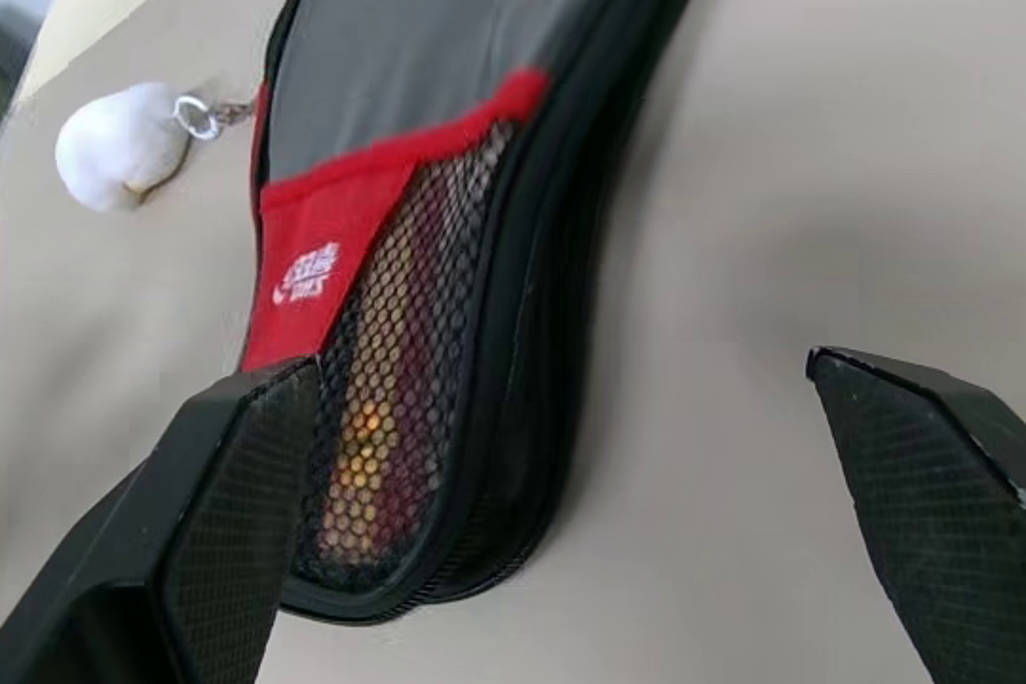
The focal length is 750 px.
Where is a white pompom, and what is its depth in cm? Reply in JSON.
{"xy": [124, 145], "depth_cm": 34.9}
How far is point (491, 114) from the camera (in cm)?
18.4
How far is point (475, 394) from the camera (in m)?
0.160
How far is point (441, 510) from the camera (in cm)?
15.5
